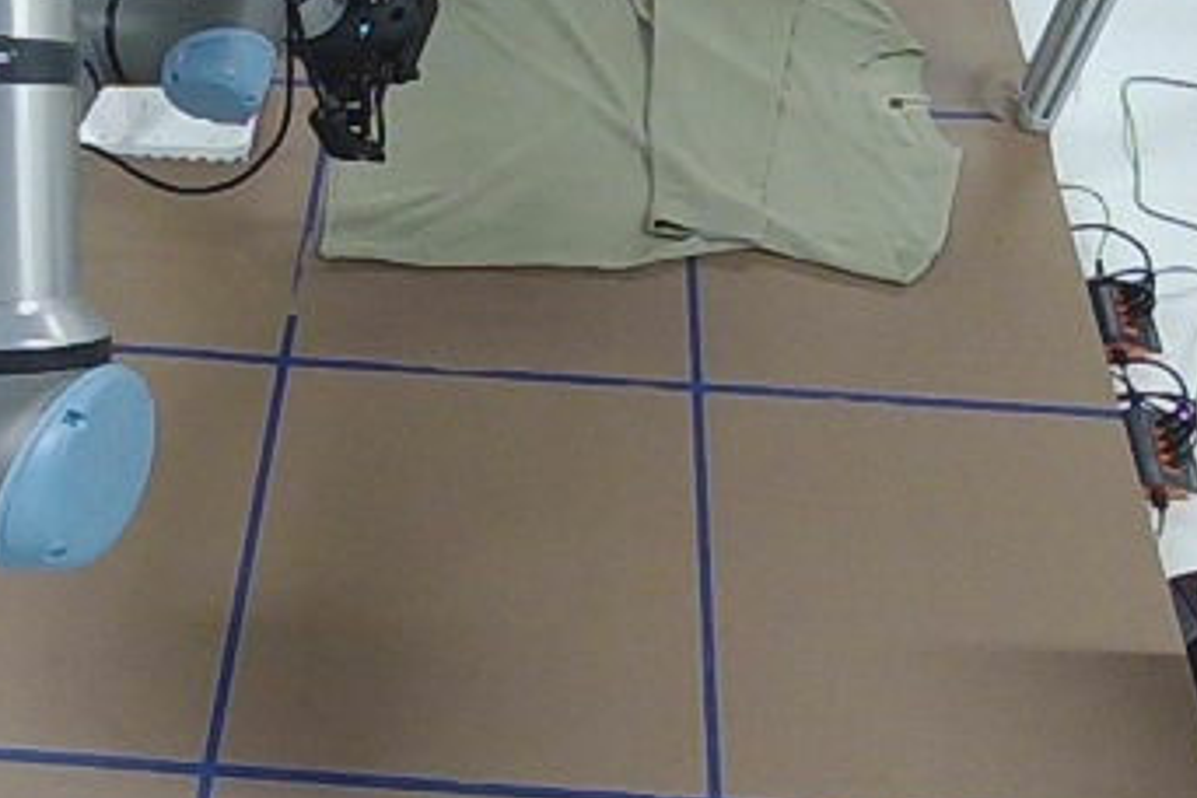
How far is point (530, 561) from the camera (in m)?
1.127
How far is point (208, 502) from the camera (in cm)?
116.1
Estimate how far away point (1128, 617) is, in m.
1.096
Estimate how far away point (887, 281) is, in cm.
130.6
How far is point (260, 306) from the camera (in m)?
1.293
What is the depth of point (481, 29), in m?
1.534
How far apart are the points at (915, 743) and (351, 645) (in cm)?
46.3
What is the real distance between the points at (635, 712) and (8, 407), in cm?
58.8
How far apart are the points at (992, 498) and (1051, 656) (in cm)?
15.4
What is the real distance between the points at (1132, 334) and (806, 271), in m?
0.367
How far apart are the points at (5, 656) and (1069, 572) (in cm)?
90.9
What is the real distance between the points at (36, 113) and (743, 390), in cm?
76.2
